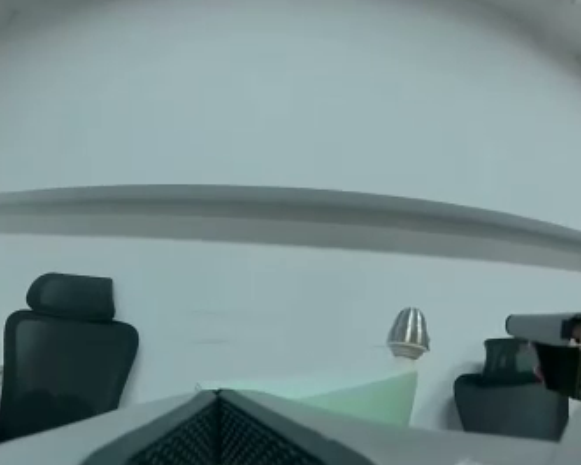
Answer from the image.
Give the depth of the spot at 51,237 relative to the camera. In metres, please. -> 0.825m.
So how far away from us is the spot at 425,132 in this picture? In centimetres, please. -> 100.3cm.
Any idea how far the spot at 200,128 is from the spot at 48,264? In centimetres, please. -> 85.0cm.
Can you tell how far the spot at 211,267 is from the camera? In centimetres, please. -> 90.2cm.
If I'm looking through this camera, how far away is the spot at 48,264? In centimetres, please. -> 79.5cm.
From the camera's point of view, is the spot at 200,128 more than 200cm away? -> No.
